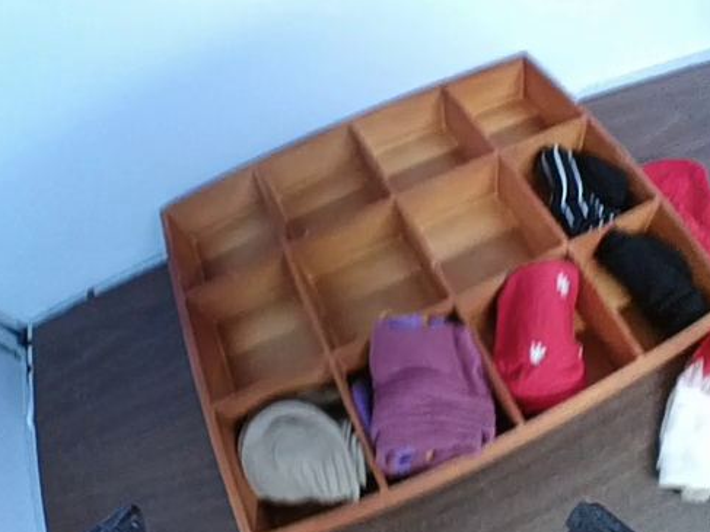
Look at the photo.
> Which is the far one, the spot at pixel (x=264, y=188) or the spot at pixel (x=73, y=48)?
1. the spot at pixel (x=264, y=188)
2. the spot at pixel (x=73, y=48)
1
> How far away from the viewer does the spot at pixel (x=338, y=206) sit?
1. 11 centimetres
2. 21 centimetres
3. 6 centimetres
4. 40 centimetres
4
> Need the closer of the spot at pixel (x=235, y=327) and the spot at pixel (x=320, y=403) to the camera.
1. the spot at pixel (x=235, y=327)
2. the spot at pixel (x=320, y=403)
2
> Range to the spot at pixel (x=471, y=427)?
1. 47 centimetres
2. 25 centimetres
2
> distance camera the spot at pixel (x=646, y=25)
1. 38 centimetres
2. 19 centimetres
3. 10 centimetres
1
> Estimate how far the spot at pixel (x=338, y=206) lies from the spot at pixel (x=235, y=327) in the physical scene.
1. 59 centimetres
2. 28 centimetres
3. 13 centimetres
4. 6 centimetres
3
